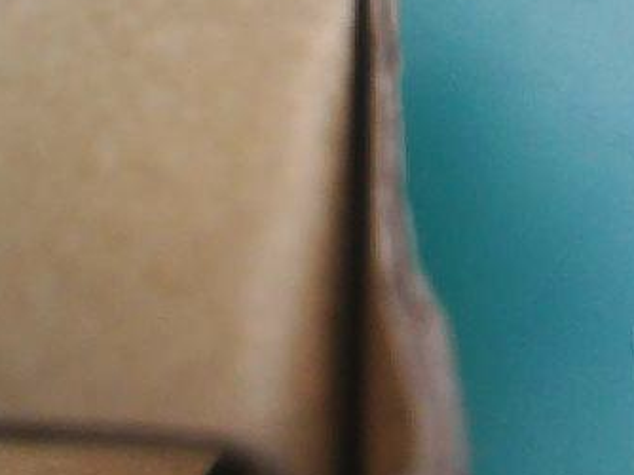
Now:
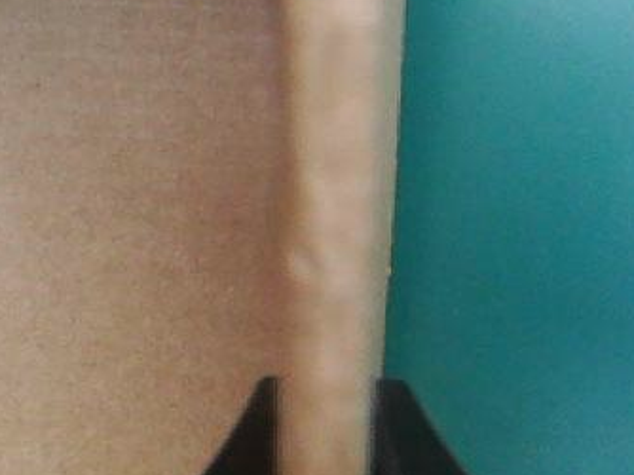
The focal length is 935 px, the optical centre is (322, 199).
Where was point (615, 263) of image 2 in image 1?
[477, 179]
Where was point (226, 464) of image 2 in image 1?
on the gripper
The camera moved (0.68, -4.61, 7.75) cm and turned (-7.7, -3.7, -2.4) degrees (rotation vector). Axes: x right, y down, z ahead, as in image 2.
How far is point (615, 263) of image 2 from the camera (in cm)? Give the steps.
In image 1: (477, 179)
Lens distortion: small
Corrected for the turn = (477, 179) rotated by (7.7, 3.7, 2.4) degrees = (545, 59)
Shift in y = 59 − 263 = -204 px
Pixels from centre = 59 − 199 = -140 px
Depth = (focal length × move down − pixels from centre × move ahead) ÷ shift = (935 × (-4.61) − (-140) × 7.75) ÷ (-204) = (-4310.35 − (-1085)) ÷ (-204) = -3225.35 ÷ (-204) = 15.8 cm
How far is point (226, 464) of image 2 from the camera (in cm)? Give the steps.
In image 1: it moves with the camera, so can't triangulate
Depth ≈ 9.4 cm
